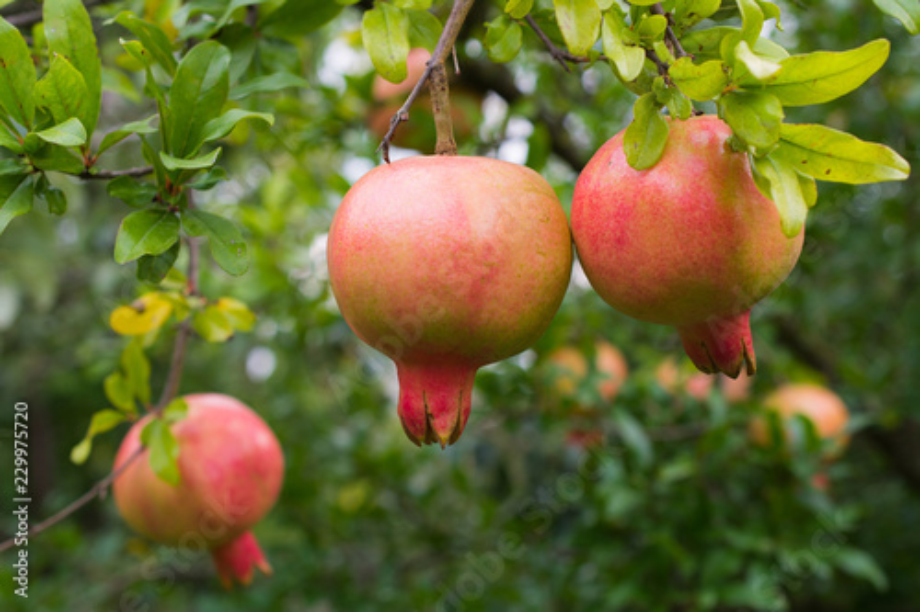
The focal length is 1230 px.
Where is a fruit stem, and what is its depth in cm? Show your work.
Location: (442, 109)
Edges: (438, 63), (446, 153)
Span in the image = √((446 - 438)² + (153 - 63)²) = 90 px
Real span ≈ 3.5 cm
Depth = focal length × real span / span in the image = 1230 × 3.5 / 90 = 47.8 cm
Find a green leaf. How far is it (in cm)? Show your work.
Location: (823, 74)
Edges: (742, 85), (887, 56)
Span in the image = √((887 - 742)² + (85 - 56)²) = 148 px
Real span ≈ 4.8 cm
Depth = focal length × real span / span in the image = 1230 × 4.8 / 148 = 39.9 cm
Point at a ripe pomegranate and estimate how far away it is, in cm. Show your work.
Location: (449, 274)
Edges: (416, 443), (471, 160)
Span in the image = √((471 - 416)² + (443 - 160)²) = 288 px
Real span ≈ 10.2 cm
Depth = focal length × real span / span in the image = 1230 × 10.2 / 288 = 43.6 cm
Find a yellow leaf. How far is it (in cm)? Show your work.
Location: (140, 315)
Edges: (113, 326), (172, 304)
Span in the image = √((172 - 113)² + (326 - 304)²) = 63 px
Real span ≈ 3.2 cm
Depth = focal length × real span / span in the image = 1230 × 3.2 / 63 = 62.5 cm
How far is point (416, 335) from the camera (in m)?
0.435
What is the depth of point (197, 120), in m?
0.494
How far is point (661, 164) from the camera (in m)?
0.422
